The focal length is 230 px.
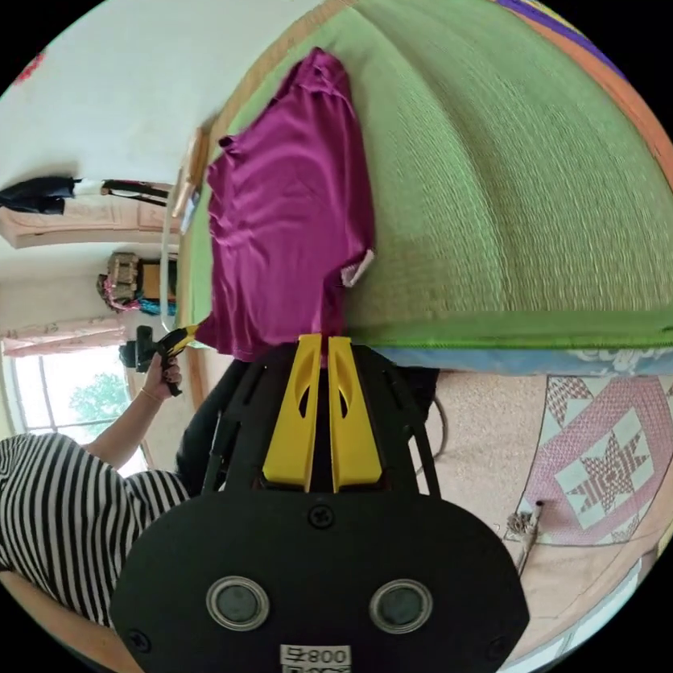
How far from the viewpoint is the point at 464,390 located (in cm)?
72.9

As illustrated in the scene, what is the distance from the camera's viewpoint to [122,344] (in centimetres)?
268.9

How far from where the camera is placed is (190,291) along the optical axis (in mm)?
957

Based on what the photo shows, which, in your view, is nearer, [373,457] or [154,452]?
[373,457]

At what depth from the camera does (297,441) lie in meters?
0.067

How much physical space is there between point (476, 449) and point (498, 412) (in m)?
0.165

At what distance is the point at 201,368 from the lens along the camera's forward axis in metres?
3.579

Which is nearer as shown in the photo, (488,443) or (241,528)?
(241,528)

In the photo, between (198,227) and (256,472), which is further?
(198,227)

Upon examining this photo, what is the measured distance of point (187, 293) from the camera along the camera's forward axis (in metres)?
0.994

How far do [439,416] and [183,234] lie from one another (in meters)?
1.612

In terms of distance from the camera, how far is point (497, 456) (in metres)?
0.631

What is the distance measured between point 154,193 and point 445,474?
2510 millimetres

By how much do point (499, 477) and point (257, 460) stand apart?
3.176 feet

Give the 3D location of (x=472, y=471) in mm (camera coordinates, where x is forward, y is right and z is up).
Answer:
(686, 534, -505)

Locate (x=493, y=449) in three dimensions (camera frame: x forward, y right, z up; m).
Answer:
(0.644, 0.573, -0.396)

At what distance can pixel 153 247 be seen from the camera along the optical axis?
7.045 feet
